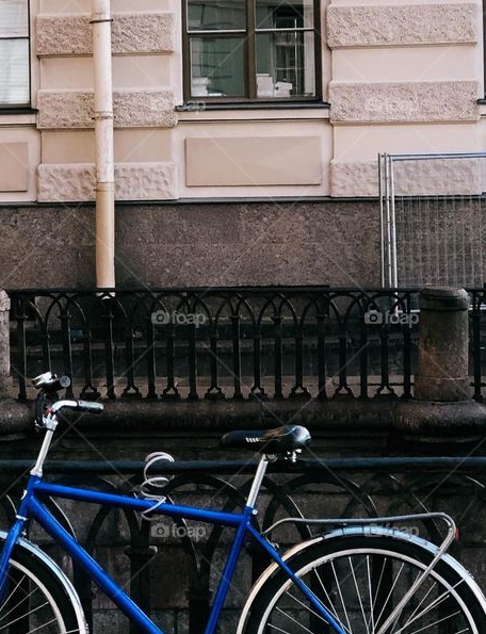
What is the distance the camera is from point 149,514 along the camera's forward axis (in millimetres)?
4752

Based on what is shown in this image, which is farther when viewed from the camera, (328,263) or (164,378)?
(328,263)

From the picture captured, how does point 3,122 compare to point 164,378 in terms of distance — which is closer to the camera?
point 164,378

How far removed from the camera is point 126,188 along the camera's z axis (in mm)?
12704

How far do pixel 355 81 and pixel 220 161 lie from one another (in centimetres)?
134

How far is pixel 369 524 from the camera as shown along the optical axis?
463 cm

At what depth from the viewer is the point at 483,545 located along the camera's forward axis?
662 cm

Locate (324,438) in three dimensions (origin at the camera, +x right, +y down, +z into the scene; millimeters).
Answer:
(480, 716, 8848)

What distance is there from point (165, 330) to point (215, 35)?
180 inches

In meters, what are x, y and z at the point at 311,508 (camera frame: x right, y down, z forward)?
(0.40, 1.11, 8.72)

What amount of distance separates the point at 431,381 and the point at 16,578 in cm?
424

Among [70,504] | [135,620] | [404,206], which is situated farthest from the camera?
[404,206]

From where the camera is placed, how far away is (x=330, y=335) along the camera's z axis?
9779 mm

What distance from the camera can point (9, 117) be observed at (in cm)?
1278

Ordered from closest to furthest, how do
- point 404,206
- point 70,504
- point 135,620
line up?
1. point 135,620
2. point 70,504
3. point 404,206

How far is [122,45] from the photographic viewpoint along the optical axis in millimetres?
12616

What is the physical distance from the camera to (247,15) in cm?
1297

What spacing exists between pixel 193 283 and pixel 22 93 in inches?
90.9

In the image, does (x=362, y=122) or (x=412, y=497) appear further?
(x=362, y=122)

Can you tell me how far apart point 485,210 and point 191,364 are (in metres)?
4.34

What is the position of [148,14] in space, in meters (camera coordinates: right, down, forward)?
(-0.81, -2.61, 12.62)

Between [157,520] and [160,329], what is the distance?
179 inches

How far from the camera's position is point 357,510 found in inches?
211
